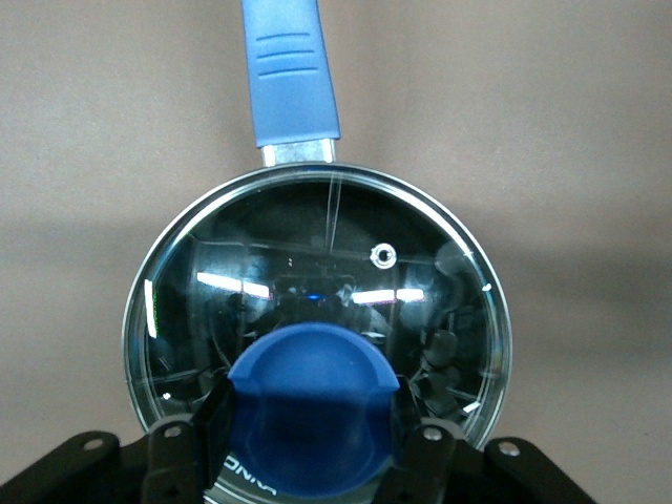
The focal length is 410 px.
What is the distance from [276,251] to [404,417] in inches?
3.53

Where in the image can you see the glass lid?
[315, 284]

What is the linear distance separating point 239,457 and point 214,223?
0.09 meters

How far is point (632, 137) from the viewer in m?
0.25

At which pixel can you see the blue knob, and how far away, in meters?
(311, 404), 0.148 meters

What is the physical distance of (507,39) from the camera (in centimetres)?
24.4

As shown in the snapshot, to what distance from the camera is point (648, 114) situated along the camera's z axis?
250 mm

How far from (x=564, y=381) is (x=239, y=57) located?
0.30 metres

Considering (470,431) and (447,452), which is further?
(470,431)

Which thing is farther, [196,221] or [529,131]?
[529,131]

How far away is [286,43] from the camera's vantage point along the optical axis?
0.16 metres

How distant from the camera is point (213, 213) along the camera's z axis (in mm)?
176

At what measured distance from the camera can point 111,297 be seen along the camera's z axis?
264 mm

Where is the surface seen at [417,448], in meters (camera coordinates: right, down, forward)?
(0.021, 0.051, 0.108)

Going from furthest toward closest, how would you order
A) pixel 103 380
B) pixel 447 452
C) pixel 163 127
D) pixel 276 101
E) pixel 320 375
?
pixel 103 380 > pixel 163 127 > pixel 276 101 > pixel 320 375 > pixel 447 452

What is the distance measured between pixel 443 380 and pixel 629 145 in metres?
0.20

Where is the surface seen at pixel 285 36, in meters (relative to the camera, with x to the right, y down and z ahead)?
(-0.021, -0.086, 0.157)

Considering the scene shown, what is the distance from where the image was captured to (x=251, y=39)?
15.8 cm

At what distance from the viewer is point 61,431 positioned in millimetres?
276
